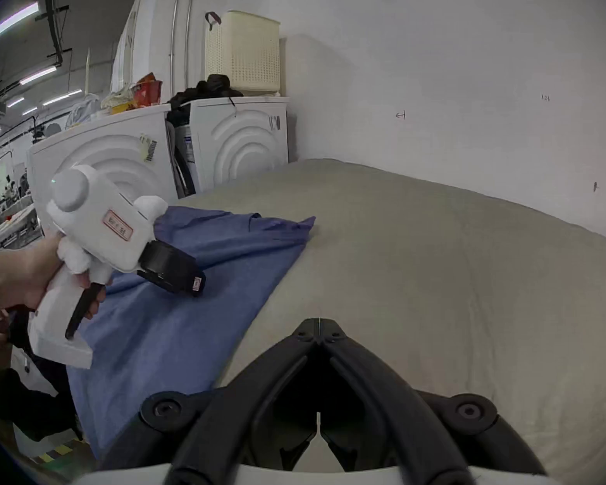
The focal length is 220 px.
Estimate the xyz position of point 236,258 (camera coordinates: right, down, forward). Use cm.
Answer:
(-11.4, 2.7, 36.7)

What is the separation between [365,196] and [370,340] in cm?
48.2

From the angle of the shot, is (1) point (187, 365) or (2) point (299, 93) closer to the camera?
(1) point (187, 365)

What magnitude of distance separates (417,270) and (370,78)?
3.127 ft

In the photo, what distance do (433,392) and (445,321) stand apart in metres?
0.099

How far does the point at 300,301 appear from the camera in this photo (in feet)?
0.960

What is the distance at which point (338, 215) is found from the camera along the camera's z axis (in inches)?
20.24

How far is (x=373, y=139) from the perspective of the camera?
0.950 meters

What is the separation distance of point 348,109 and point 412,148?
0.381 meters

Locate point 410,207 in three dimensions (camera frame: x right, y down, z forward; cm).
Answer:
(29.3, -9.2, 54.6)

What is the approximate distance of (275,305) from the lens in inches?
11.32

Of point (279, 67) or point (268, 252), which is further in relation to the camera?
point (279, 67)

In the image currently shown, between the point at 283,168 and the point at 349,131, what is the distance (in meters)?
0.413

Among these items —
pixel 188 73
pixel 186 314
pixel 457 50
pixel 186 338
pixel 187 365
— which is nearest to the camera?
pixel 187 365

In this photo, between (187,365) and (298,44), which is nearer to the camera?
(187,365)

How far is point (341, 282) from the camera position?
31.8 centimetres

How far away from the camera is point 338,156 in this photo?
1117mm

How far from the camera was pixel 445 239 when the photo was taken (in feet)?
1.304

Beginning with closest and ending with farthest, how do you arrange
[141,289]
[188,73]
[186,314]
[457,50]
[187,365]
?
[187,365] → [186,314] → [141,289] → [457,50] → [188,73]

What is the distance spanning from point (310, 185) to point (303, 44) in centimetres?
93.5

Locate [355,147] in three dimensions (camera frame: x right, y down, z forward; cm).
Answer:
(26.6, -48.1, 103.1)

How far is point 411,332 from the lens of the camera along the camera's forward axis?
231mm

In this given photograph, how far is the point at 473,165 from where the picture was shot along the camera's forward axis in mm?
694
